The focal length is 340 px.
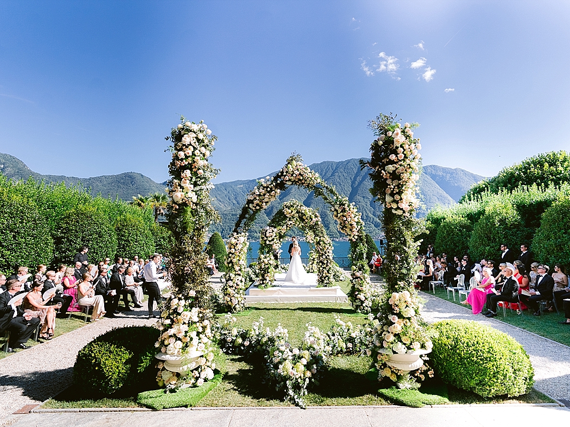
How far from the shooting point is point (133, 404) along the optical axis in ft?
16.2

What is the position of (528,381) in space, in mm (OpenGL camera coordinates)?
(3556, -2461, -4941)

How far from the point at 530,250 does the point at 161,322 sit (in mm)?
14333

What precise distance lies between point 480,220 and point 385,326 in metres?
12.5

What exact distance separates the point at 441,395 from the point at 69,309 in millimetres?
11013

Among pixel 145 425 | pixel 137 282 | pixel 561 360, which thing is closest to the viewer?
pixel 145 425

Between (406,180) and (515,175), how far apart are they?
2905 centimetres

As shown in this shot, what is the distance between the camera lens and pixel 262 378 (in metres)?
5.84

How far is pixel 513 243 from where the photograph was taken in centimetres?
1424

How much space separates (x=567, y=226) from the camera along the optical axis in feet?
35.1

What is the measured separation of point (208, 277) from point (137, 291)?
27.6 ft

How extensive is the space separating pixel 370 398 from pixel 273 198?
23.2 feet

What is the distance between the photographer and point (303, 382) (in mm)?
5196

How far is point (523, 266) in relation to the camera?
37.5ft

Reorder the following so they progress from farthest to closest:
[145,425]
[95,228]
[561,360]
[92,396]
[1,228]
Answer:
[95,228] → [1,228] → [561,360] → [92,396] → [145,425]

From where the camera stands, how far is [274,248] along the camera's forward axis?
15450 mm

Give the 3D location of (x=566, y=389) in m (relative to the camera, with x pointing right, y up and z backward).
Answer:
(4.31, -2.70, -5.18)

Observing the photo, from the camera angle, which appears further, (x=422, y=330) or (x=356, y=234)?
(x=356, y=234)

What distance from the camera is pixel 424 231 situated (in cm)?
555

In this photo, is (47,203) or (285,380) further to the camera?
(47,203)

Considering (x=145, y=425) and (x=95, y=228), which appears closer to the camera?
(x=145, y=425)

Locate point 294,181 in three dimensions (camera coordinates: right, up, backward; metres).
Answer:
(0.30, 1.01, -10.68)

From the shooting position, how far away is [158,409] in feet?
15.7
